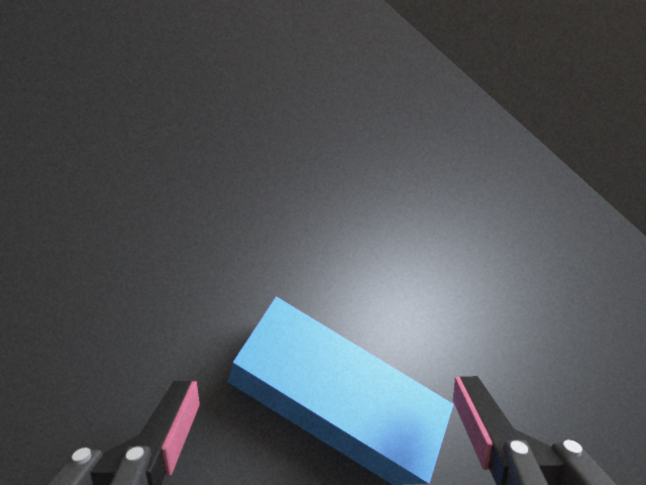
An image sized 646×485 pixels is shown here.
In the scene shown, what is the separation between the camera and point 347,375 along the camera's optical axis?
174 millimetres

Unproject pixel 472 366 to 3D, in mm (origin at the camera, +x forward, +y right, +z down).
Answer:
(230, 81, 67)

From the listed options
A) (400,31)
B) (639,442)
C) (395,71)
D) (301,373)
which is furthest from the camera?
(400,31)

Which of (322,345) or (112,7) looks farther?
(112,7)

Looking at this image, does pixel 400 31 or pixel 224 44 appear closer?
pixel 224 44

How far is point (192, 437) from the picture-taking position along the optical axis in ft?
0.589

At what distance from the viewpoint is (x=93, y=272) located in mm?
203

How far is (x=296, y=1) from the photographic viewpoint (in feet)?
1.179

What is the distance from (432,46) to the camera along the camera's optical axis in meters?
0.378

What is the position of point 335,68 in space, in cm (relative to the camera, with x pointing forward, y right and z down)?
(32.8, 1.0, -13.5)

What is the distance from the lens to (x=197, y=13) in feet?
1.045

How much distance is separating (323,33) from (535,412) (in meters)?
0.309

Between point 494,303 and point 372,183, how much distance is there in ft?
0.347

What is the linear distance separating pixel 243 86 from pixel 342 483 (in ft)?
0.810

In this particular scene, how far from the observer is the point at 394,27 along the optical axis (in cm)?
37.8

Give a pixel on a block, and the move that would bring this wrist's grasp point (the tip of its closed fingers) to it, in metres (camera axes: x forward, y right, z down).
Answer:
(342, 395), offset (0.013, 0.007, 0.007)

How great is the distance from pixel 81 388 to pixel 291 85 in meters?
0.230

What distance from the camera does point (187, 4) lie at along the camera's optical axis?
0.321 m
